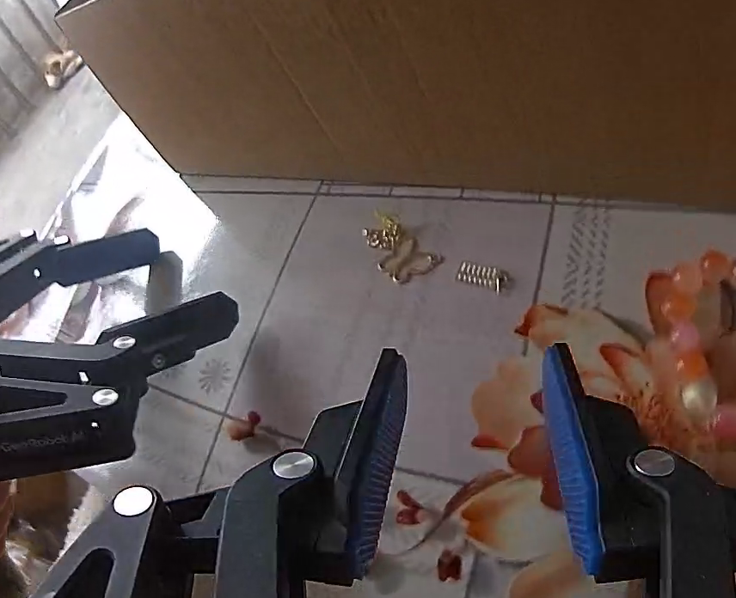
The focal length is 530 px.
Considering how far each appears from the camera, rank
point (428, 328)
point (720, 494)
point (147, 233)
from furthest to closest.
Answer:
point (147, 233) > point (428, 328) > point (720, 494)

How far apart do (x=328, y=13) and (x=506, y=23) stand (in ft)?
0.170

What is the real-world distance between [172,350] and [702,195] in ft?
0.604

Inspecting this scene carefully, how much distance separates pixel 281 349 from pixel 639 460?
0.140m

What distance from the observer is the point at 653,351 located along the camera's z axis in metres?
0.137

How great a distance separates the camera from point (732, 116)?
0.110m

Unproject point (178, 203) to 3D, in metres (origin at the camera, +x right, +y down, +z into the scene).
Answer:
(-0.103, -0.048, 0.267)

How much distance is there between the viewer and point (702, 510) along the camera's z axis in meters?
0.063

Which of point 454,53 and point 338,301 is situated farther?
point 338,301

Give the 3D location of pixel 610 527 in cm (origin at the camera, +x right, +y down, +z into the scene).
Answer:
(3.5, 3.6, 6.9)

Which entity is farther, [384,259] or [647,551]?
[384,259]

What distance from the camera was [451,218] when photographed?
190 mm

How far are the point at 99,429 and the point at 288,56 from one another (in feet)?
0.419

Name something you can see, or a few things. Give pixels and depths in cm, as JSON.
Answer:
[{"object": "butterfly-shaped charm", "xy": [409, 262], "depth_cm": 18.9}]

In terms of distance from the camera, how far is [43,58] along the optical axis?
1990mm

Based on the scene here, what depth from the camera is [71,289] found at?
26.9cm

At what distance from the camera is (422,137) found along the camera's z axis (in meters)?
0.174

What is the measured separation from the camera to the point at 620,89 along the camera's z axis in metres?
0.120
